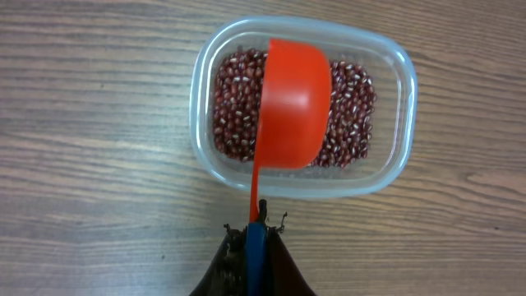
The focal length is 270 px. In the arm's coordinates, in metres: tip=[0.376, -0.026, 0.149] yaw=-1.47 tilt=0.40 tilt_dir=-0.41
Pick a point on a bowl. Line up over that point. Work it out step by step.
Bowl: at (351, 44)
Where the gripper would land: (235, 188)
Offset right in the picture ≈ 0.083 m
Offset up in the picture ≈ 0.100 m
Picture right, in the arm's axes = (cos(yaw), sin(yaw)) = (cos(-1.47), sin(-1.47)) = (0.101, -0.995)
Picture up, in the arm's axes = (-sin(yaw), cos(yaw)) = (0.995, 0.101)
Move = offset right × picture right + offset up × picture up = 0.083 × (0.101, -0.995) + 0.100 × (0.995, 0.101) = (0.108, -0.072) m
Target = tip + move = (0.376, -0.026) + (0.108, -0.072) = (0.484, -0.098) m
Distance to move = √(0.108² + (-0.072)²) = 0.130 m
Lined up to begin with (within 0.02 m)? 0.130 ≥ 0.02, so no
